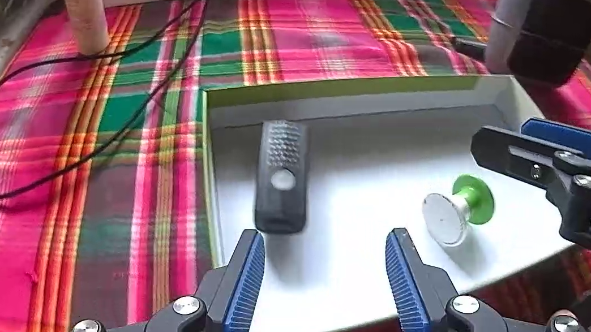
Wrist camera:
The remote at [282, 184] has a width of 3 cm.
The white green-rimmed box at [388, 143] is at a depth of 24 cm.
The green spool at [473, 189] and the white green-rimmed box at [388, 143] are 7 cm apart.
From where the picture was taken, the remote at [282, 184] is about 18 cm away.
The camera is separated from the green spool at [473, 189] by 18 cm.
